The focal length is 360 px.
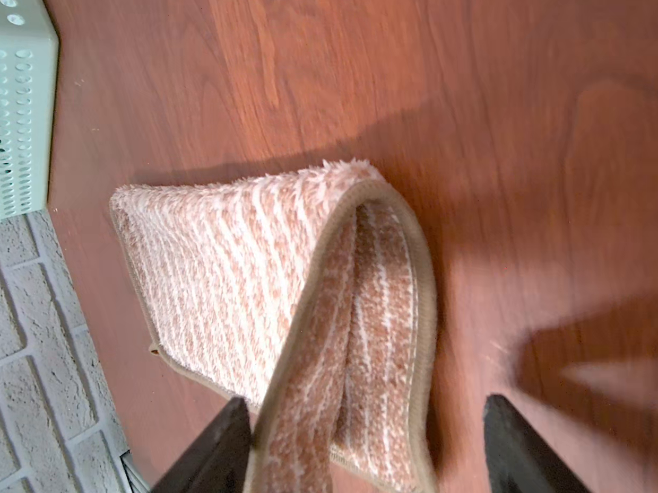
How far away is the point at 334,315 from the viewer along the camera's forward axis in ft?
0.362

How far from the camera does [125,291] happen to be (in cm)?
37.0

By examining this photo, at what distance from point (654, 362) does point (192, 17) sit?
204 millimetres

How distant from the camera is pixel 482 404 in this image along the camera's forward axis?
10.9cm

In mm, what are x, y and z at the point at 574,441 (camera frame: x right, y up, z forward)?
(66, -48, 91)

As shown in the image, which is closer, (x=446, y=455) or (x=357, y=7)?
(x=357, y=7)

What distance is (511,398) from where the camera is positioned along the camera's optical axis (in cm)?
10.1

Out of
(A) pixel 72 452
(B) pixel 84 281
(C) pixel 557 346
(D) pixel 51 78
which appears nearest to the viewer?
(C) pixel 557 346

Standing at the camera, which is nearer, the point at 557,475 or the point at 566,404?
the point at 557,475

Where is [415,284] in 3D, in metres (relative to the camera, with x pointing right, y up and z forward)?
(0.026, -0.010, 0.105)

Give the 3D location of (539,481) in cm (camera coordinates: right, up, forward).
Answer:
(4.0, -4.1, 6.6)

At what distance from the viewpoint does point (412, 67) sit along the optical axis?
0.094 metres

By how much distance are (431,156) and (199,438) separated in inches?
3.38

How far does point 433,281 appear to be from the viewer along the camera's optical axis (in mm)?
106

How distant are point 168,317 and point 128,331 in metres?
0.171

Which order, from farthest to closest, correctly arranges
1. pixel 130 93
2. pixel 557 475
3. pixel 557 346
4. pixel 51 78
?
pixel 51 78, pixel 130 93, pixel 557 346, pixel 557 475

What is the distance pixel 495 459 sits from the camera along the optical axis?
0.291 ft

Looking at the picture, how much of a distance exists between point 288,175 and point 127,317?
1.076 feet

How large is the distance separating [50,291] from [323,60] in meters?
0.650

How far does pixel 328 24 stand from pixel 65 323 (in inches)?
26.14

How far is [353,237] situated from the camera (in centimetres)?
10.7

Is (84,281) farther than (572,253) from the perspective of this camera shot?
Yes

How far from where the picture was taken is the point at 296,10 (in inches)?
4.68
